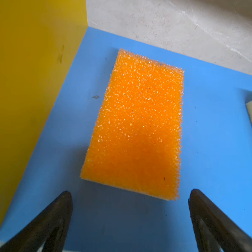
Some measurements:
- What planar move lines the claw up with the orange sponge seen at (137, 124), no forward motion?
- Right 0.5 cm / up 3.5 cm
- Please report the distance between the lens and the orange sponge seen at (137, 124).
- 11.2 cm
